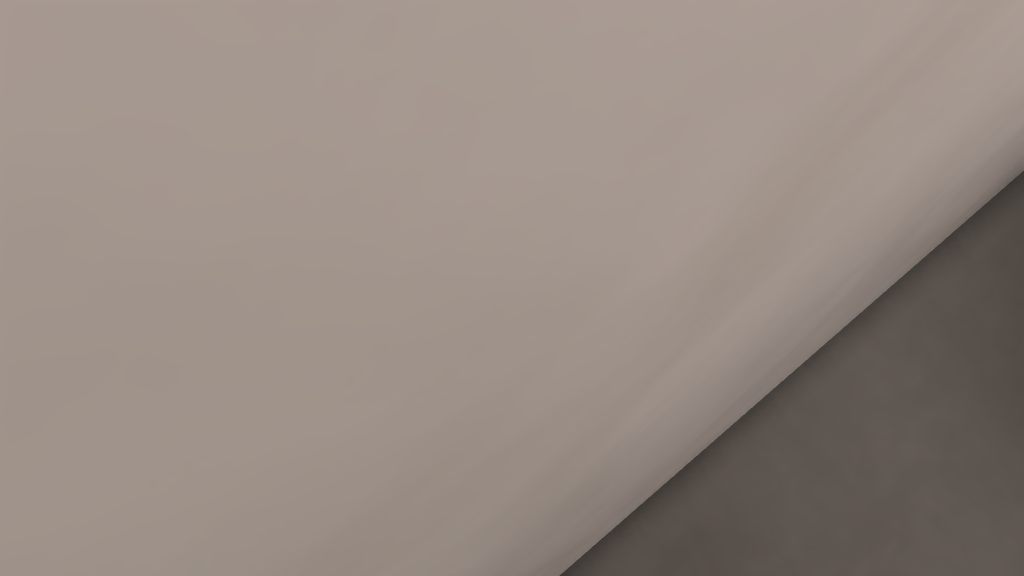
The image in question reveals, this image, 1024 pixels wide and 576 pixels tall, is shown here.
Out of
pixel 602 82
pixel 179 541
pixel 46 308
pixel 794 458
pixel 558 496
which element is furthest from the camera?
pixel 794 458

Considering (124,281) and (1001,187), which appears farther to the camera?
(1001,187)

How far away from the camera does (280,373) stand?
0.683 ft

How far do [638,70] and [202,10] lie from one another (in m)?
0.124

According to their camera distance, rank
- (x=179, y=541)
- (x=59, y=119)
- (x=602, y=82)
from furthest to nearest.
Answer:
(x=179, y=541) → (x=602, y=82) → (x=59, y=119)

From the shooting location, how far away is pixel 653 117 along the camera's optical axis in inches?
9.49

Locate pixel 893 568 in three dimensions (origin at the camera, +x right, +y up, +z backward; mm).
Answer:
(562, -414, -1248)

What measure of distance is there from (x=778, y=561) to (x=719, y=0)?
1.222 metres

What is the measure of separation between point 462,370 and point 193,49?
0.622ft

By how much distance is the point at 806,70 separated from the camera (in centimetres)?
29.8

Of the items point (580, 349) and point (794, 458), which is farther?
point (794, 458)

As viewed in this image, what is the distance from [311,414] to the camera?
239 mm

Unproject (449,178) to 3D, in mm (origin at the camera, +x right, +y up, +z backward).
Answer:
(-14, 25, -191)

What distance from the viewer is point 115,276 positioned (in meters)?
0.143

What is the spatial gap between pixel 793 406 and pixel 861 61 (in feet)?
3.579

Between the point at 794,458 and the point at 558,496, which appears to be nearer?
the point at 558,496

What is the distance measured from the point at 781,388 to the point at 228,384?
1.268 meters

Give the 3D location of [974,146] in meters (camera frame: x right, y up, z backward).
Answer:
(0.411, 0.126, -0.752)

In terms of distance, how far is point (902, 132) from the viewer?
1.615ft

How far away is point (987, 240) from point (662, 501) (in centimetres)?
67.3

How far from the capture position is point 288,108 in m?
0.140

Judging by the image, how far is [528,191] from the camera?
22.3cm

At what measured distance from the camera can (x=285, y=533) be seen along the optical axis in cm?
30.1
